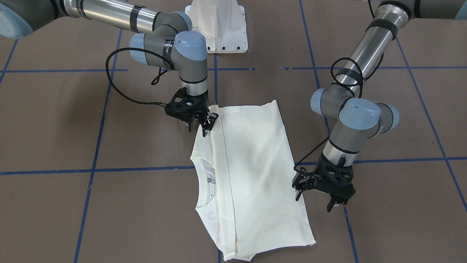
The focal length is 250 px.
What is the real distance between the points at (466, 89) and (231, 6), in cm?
99.5
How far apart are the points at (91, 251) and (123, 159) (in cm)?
27.9
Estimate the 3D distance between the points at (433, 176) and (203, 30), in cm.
100.2
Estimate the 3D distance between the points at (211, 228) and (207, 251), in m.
0.062
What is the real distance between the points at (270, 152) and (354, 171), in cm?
28.8
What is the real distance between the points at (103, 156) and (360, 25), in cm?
118.8
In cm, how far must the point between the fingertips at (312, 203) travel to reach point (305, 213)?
6.4
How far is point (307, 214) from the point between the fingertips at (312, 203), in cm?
6.9
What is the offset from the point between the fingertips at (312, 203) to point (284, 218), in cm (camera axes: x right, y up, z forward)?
-7.4, -5.2, 2.7
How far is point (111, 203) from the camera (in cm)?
77.3
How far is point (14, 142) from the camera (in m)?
0.840
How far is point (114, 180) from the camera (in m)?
0.800
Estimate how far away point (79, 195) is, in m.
0.779
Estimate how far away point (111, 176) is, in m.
0.807
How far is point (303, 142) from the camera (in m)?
0.883
